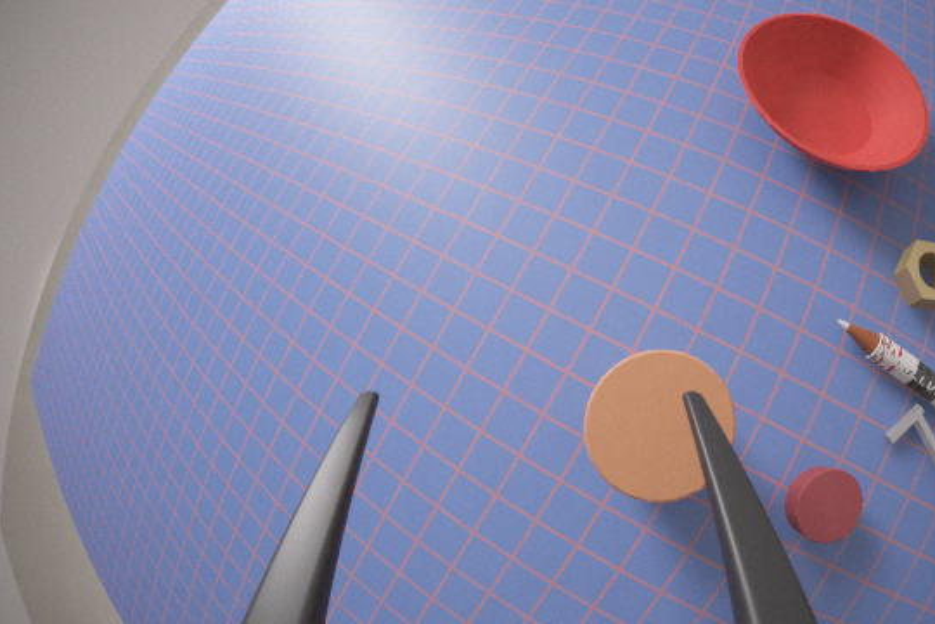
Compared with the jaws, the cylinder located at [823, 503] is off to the right.
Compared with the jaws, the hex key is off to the right.
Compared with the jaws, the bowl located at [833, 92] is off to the right.
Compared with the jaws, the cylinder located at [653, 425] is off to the right.
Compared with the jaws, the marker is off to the right.
